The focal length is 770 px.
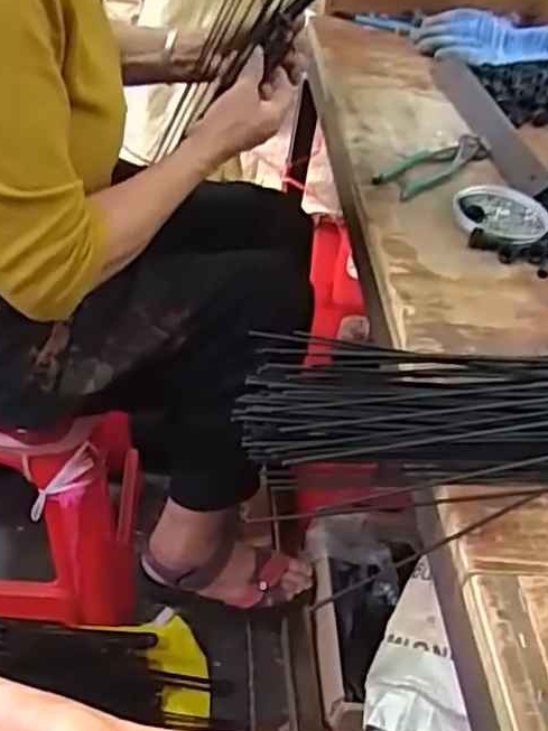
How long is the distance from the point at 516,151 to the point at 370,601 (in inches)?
23.37

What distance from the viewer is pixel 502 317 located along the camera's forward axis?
2.093ft

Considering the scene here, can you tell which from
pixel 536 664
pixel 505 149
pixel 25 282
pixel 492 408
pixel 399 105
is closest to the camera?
pixel 536 664

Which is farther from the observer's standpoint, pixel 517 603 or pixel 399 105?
pixel 399 105

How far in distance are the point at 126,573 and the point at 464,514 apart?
687 mm

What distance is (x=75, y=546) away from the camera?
999 millimetres

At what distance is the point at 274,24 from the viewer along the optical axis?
82.2cm

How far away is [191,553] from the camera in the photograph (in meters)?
0.984

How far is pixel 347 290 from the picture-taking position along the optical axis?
1.216m

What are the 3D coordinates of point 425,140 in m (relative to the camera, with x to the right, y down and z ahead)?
(0.160, -0.233, 0.866)

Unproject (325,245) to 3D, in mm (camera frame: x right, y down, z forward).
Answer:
(72, -164, 1131)

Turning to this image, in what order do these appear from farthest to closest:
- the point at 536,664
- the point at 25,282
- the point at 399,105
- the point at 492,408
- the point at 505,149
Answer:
the point at 399,105
the point at 505,149
the point at 25,282
the point at 492,408
the point at 536,664

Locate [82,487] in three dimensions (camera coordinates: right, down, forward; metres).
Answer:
(-0.237, 0.153, 0.937)

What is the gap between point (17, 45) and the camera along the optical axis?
60.0 centimetres

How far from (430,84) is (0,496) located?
93.0 centimetres

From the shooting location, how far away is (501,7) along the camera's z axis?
3.615 feet

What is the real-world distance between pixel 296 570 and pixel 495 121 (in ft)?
1.998

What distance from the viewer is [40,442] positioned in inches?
34.30

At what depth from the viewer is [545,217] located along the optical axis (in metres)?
0.748

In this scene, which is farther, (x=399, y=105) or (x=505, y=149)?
(x=399, y=105)

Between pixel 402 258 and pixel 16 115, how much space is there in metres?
0.330

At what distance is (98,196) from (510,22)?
0.642 metres

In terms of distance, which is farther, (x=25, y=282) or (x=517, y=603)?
(x=25, y=282)
